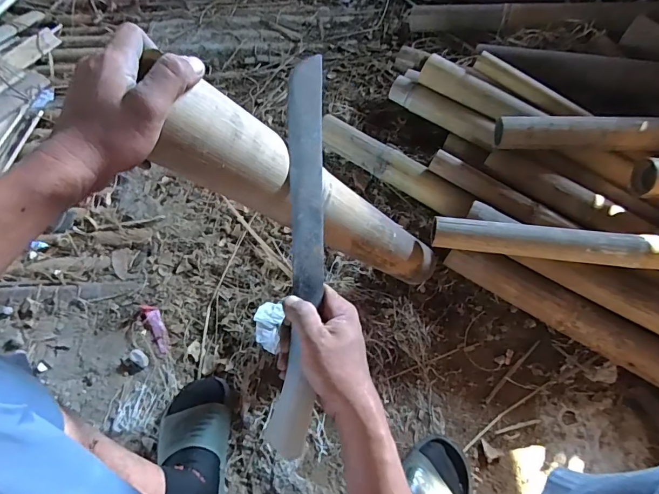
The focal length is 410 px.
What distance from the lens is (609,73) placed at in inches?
36.11

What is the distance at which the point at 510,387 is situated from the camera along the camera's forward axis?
73.5cm

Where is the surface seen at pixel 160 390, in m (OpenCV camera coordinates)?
(-0.312, 0.266, 0.754)

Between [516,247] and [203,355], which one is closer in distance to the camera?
[516,247]

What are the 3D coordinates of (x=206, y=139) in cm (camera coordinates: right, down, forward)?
(-10.4, -9.0, 34.4)

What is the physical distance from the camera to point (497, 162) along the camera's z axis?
83.7 cm

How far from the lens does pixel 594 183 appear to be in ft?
2.597

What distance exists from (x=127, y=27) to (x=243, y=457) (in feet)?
2.128

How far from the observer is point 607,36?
1.035m

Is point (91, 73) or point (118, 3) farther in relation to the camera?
point (118, 3)

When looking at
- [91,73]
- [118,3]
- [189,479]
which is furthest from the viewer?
[118,3]

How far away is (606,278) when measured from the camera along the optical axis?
715 millimetres

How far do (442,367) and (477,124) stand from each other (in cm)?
51.8

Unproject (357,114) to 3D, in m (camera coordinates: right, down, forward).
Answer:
(0.072, -0.348, 1.072)

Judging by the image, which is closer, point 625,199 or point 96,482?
point 96,482

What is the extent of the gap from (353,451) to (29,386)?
318 mm

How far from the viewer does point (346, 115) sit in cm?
107.0

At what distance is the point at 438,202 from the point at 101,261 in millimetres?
739

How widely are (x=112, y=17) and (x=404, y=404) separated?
1.389 metres

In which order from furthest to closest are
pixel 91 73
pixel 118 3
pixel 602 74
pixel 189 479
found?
pixel 118 3
pixel 602 74
pixel 189 479
pixel 91 73

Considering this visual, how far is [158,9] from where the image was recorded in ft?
4.333

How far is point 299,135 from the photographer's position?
42.3 centimetres

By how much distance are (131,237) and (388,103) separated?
722 mm
